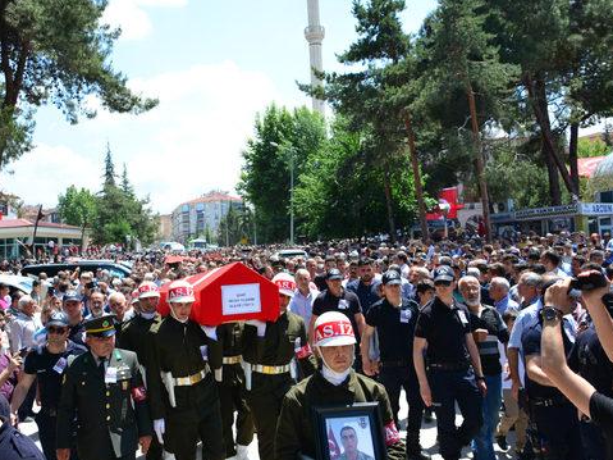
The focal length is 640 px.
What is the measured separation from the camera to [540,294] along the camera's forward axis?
6001mm

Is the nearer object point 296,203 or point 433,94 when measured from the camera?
point 433,94

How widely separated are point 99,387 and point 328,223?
38363 millimetres

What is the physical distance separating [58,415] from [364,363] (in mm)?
3777

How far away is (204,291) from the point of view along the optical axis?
6.38 metres

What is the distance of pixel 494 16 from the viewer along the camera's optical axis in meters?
31.1

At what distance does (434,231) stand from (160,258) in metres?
15.8

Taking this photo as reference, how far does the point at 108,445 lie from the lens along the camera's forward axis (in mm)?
5051

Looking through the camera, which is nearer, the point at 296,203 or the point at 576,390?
the point at 576,390

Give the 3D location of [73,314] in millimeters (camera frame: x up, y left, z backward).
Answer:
(-966, 2663, -7274)

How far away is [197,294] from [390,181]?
3531 cm

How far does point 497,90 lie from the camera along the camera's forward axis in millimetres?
26650

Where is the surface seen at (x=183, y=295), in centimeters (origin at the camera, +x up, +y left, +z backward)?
(-63, 119, -620)

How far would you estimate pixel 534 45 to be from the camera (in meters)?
30.5

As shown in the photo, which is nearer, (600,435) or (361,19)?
(600,435)

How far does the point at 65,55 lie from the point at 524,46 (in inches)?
814

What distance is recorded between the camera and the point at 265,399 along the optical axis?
6.36 m

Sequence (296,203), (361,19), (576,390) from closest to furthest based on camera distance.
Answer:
(576,390) < (361,19) < (296,203)

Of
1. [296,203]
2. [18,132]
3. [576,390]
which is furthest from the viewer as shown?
[296,203]

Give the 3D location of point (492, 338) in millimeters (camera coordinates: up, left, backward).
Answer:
(-1200, -2044, -7186)

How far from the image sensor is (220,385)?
23.3 feet

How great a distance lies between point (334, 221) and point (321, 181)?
135 inches

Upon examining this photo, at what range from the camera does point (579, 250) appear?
52.7 feet
